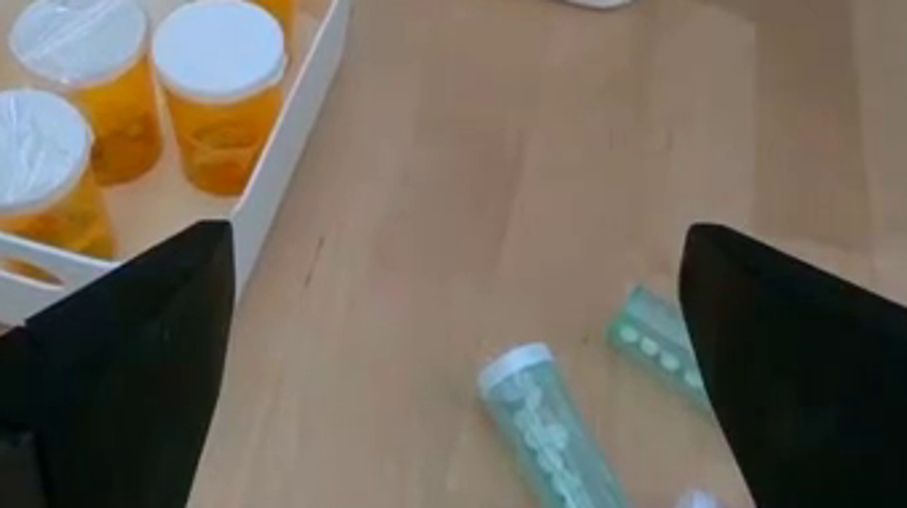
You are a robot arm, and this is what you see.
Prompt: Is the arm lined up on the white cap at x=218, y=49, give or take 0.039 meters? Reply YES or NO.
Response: NO

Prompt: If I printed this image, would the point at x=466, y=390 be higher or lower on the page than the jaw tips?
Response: lower

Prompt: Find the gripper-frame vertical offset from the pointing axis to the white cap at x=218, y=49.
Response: down by 2.1 centimeters

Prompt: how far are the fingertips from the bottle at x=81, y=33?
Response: 22.1 centimeters

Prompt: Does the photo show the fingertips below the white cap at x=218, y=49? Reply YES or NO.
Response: YES

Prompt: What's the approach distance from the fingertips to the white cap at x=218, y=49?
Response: 18.9 centimeters

